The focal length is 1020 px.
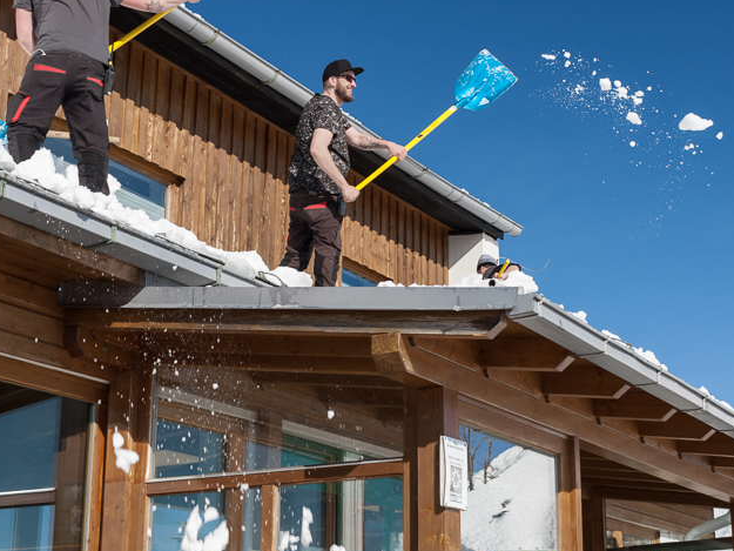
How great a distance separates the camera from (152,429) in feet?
18.0

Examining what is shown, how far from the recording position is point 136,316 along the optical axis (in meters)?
4.92

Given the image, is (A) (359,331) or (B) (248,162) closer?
(A) (359,331)

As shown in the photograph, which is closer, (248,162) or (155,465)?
(155,465)

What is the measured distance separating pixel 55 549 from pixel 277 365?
1.40 m

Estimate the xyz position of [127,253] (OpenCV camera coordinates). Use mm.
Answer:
(-1021, -95, 4411)

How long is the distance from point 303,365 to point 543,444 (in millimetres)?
1580

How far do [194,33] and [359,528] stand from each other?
4.13 m

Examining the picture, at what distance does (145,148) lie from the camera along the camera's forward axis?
24.7 feet

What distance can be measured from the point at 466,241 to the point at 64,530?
23.3 feet

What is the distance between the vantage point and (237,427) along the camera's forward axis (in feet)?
17.4

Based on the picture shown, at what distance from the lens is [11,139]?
15.8 feet

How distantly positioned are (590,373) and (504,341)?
0.76 m

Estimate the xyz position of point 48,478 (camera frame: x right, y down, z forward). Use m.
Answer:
(-1.55, 0.99, 5.05)

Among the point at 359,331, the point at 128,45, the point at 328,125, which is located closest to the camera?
the point at 359,331

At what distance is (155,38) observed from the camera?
7.57 meters

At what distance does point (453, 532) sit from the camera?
4.65 m

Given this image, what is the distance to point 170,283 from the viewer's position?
4793 millimetres

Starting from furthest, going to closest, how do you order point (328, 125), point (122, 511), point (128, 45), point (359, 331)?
point (128, 45) > point (328, 125) > point (122, 511) > point (359, 331)

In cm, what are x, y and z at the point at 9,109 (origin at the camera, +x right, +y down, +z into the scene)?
(-171, -79, 497)

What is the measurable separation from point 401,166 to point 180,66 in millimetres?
2525

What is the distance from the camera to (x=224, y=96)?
8.41 m

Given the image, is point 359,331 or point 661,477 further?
point 661,477
